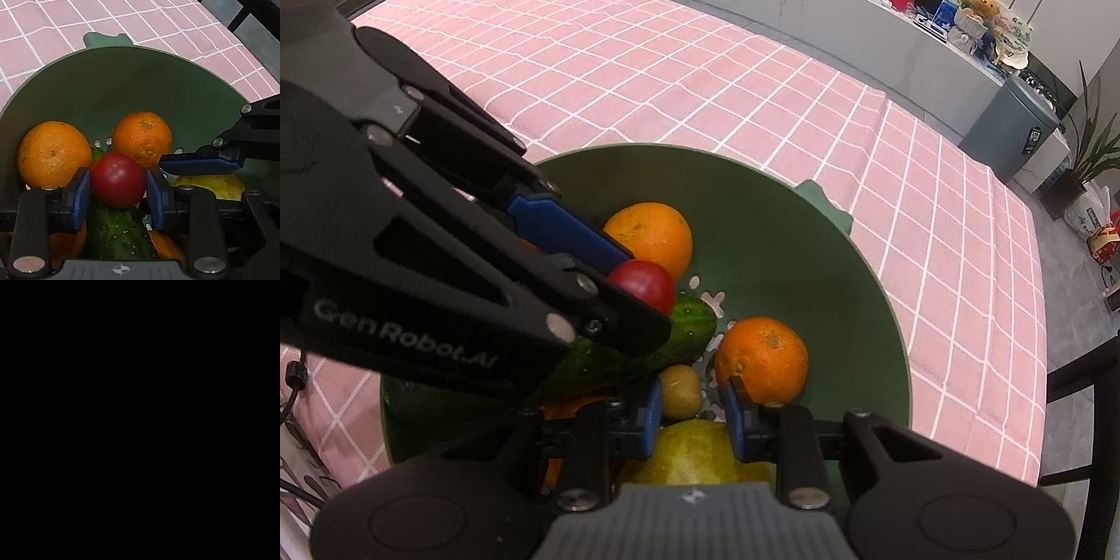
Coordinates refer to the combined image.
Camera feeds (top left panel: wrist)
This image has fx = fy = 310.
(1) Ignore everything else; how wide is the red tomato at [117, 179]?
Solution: 1.2 in
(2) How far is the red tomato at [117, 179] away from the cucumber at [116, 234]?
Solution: 1.1 in
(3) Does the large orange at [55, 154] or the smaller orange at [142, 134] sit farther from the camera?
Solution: the smaller orange
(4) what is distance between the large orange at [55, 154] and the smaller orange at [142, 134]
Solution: 2.9 in
